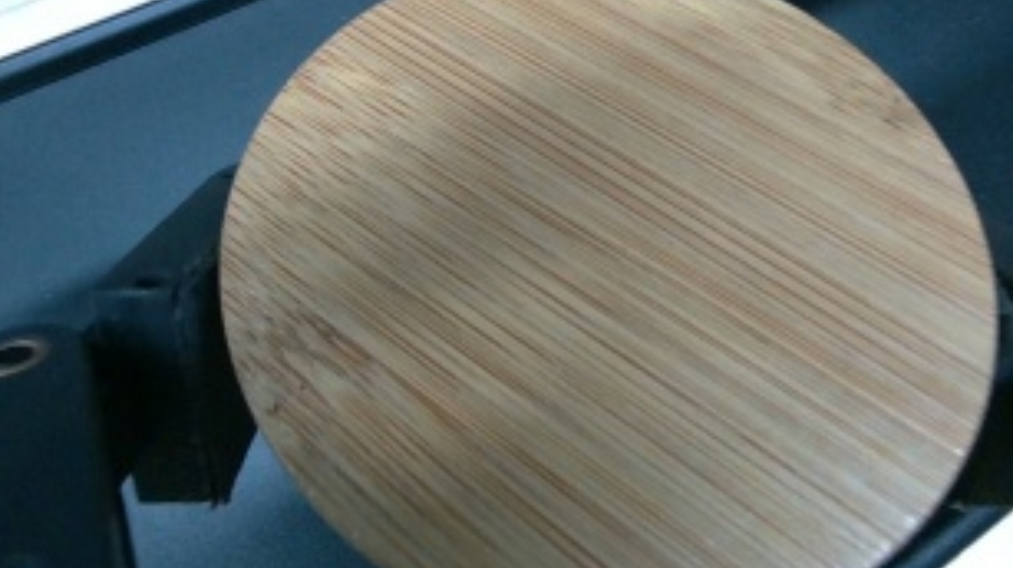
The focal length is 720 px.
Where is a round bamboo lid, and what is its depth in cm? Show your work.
Location: (608, 279)
Edge pixels: (222, 270), (991, 270)
Apparent size = 991 − 222 = 769 px
Actual size ≈ 7.6 cm
Distance from the camera = focal length × actual size / apparent size = 720 × 7.6 / 769 = 7.1 cm
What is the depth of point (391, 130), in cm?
8.0
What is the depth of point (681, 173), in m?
0.075
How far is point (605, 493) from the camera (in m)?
0.062
